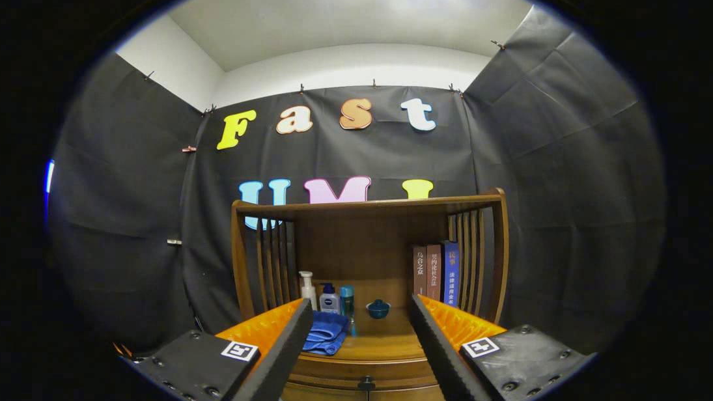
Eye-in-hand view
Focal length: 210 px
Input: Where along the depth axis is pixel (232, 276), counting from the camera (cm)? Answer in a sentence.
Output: In this image, the depth of pixel (232, 276) is roughly 103.5 cm.
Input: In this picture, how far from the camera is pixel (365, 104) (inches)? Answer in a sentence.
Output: Looking through the camera, pixel (365, 104) is about 52.1 in away.
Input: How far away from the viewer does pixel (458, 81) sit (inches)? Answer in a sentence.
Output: The estimated depth of pixel (458, 81) from the camera is 58.1 in.
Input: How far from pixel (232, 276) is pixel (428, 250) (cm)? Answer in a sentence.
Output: A string stretched from pixel (428, 250) to pixel (232, 276) would measure 112.2 cm.
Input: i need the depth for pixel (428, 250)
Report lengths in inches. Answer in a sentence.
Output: In this image, the depth of pixel (428, 250) is roughly 20.4 in.
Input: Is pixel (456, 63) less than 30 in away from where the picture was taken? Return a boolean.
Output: False
